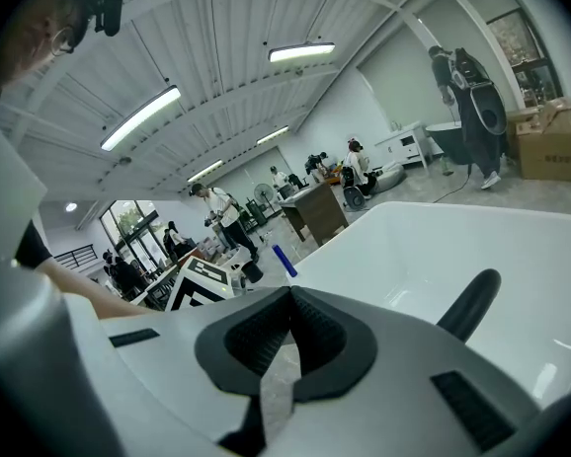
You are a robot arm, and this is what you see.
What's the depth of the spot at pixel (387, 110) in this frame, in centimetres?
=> The spot at pixel (387, 110) sits about 220.9 centimetres away.
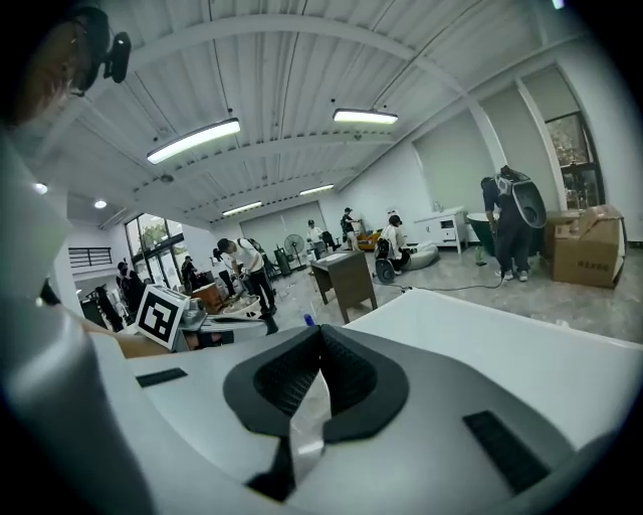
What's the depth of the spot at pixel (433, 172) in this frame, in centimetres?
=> The spot at pixel (433, 172) sits about 266.9 centimetres away.
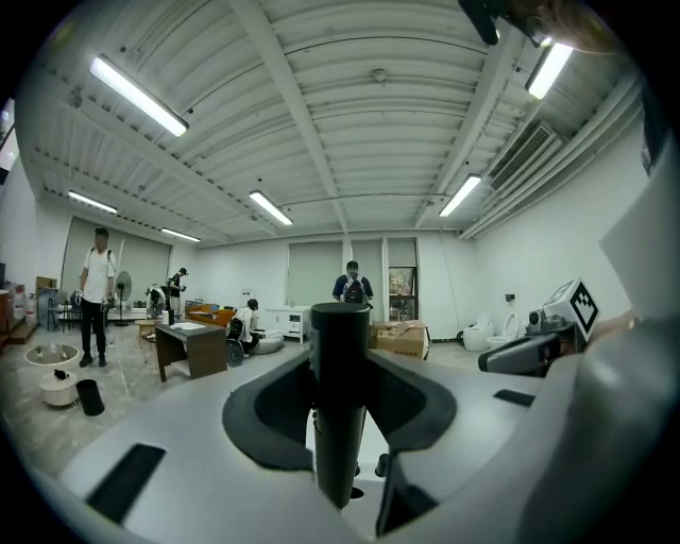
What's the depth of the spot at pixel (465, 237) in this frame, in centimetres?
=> The spot at pixel (465, 237) sits about 327.5 centimetres away.
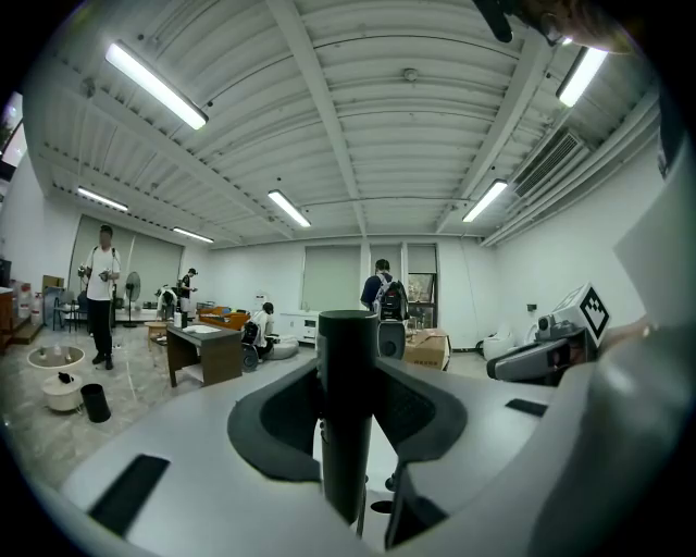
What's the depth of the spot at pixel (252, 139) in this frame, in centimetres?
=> The spot at pixel (252, 139) sits about 140.2 centimetres away.
